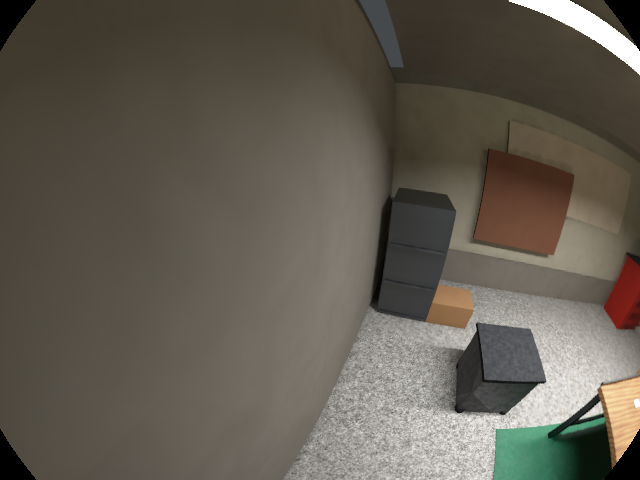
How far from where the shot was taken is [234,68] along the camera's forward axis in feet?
1.08

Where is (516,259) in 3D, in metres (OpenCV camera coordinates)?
(3.369, 0.334, 2.788)

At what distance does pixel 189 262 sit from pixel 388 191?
291.3 centimetres

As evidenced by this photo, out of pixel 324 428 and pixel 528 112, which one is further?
pixel 528 112

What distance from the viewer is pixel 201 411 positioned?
0.38 meters

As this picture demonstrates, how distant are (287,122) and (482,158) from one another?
330.4cm

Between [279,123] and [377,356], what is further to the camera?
[377,356]

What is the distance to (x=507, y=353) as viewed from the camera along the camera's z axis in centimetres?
131.3

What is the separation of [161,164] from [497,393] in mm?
2497

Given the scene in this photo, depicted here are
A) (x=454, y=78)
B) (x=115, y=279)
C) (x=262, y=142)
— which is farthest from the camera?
(x=454, y=78)

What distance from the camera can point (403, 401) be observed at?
1682 millimetres

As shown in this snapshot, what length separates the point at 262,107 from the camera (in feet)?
1.44

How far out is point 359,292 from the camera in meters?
2.02

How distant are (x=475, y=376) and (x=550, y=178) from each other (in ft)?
9.93

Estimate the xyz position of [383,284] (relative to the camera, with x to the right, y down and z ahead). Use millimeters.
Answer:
(798, 559, 2702)

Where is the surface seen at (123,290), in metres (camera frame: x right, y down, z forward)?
(-0.283, 0.073, 0.229)

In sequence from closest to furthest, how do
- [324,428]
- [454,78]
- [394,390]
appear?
1. [324,428]
2. [394,390]
3. [454,78]

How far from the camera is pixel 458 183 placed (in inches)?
112.37

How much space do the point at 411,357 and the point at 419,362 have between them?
11.6 centimetres

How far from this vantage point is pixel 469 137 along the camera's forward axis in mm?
2509

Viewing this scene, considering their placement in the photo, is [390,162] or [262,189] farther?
[390,162]

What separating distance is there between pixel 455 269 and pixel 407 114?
2632 mm

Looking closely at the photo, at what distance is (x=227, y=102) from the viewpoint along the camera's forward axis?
345mm
